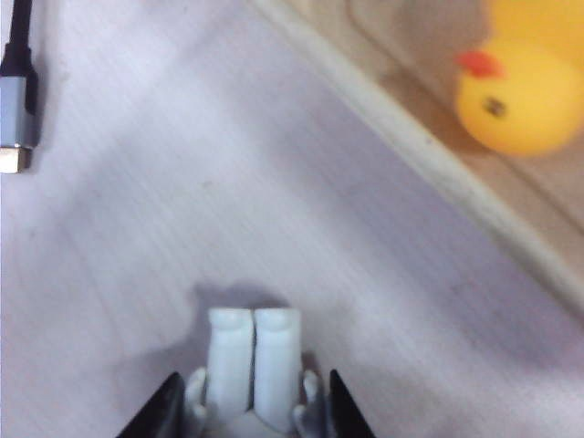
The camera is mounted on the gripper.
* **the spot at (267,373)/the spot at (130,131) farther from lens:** The spot at (130,131)
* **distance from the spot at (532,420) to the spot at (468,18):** 4.2 inches
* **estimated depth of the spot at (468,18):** 4.5 inches
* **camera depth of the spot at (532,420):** 4.0 inches
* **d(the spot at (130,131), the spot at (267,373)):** 3.1 inches
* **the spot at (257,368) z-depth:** 3.7 inches
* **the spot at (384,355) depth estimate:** 4.2 inches
